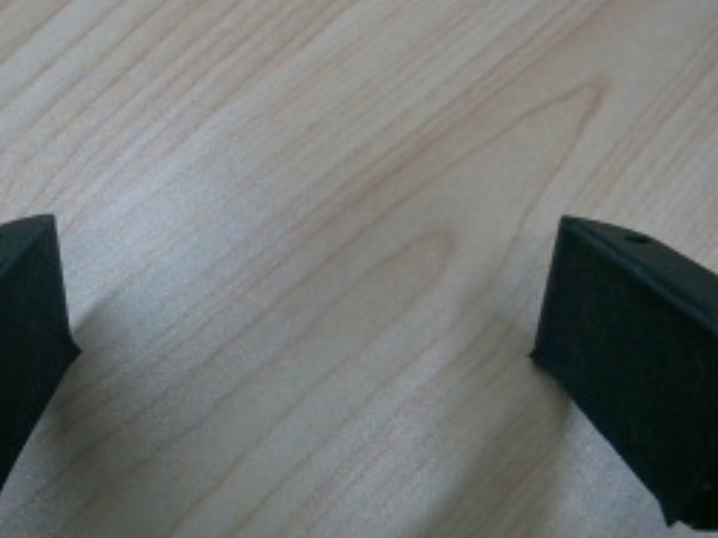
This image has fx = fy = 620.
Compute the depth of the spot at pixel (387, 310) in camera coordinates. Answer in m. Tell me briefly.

The spot at pixel (387, 310) is at a depth of 0.111 meters.

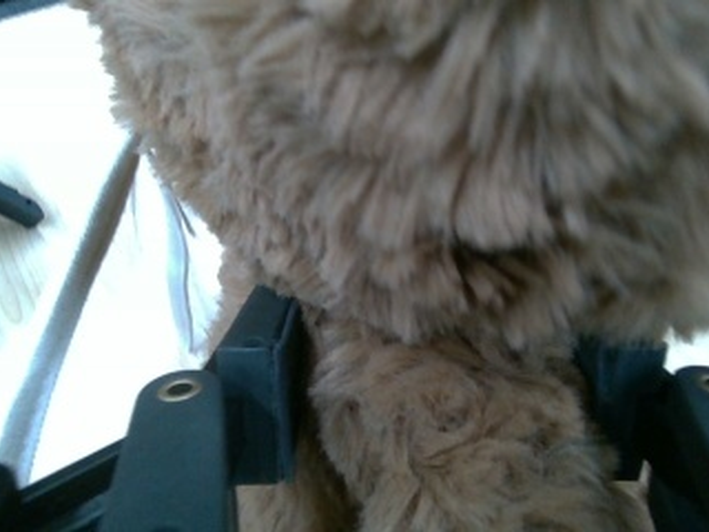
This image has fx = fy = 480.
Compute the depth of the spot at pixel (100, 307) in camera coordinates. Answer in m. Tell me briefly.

The spot at pixel (100, 307) is at a depth of 0.301 meters.

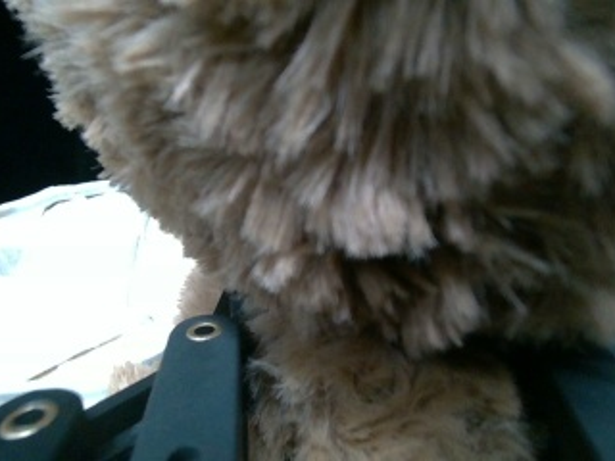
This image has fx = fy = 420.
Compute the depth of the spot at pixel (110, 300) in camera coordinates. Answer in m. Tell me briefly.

The spot at pixel (110, 300) is at a depth of 0.297 meters.

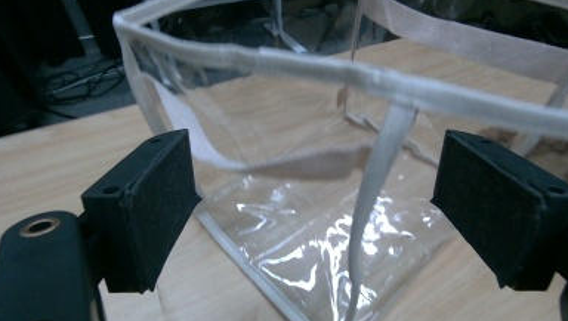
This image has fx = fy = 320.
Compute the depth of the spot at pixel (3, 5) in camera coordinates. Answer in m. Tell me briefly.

The spot at pixel (3, 5) is at a depth of 1.431 meters.

